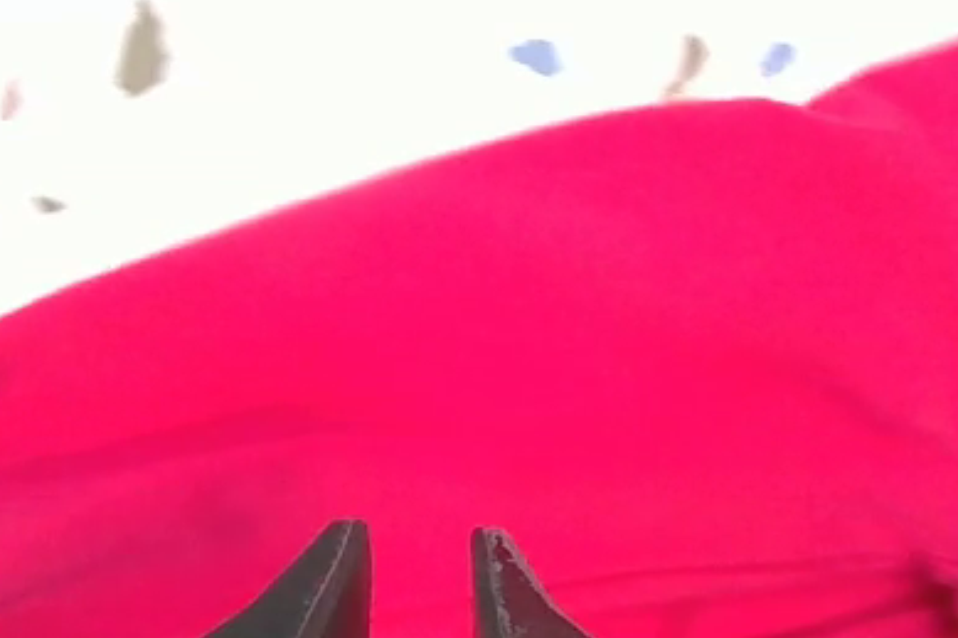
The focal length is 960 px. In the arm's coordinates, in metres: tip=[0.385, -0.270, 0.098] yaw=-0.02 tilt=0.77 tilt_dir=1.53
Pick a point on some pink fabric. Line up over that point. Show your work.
Pink fabric: at (845, 395)
Where the gripper would land: (422, 467)
Offset right in the image ~ 0.096 m
Offset up in the image ~ 0.018 m
Image right, in the arm's axes = (cos(yaw), sin(yaw)) = (cos(-0.02), sin(-0.02)) = (1.000, -0.020)
Image up, in the arm's axes = (-sin(yaw), cos(yaw)) = (0.020, 1.000)
Move = offset right * image right + offset up * image up = 0.096 * (1.000, -0.020) + 0.018 * (0.020, 1.000) = (0.096, 0.016) m
Target = tip + move = (0.385, -0.270) + (0.096, 0.016) = (0.481, -0.254) m
Distance to move = sqrt(0.096**2 + 0.016**2) = 0.097 m
Lined up before the move (within 0.02 m)? 0.097 >= 0.02, so no
